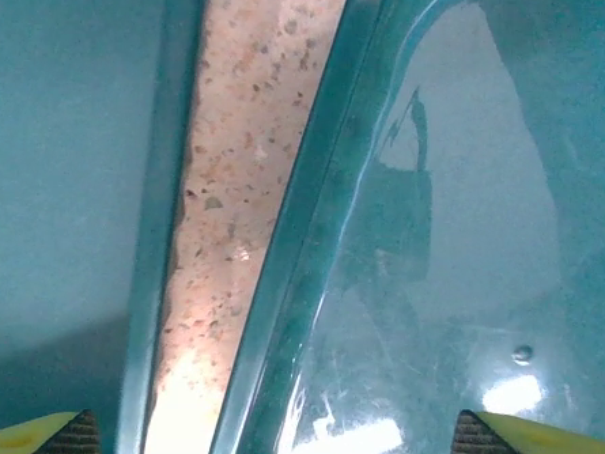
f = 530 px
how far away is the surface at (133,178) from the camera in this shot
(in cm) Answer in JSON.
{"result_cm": 15.2}

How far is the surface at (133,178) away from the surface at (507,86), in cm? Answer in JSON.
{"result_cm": 10.7}

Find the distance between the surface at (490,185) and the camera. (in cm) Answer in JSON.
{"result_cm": 15.2}

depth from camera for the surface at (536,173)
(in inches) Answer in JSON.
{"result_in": 6.0}

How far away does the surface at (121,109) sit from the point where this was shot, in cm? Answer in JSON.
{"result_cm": 14.8}

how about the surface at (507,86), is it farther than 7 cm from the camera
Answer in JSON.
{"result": true}

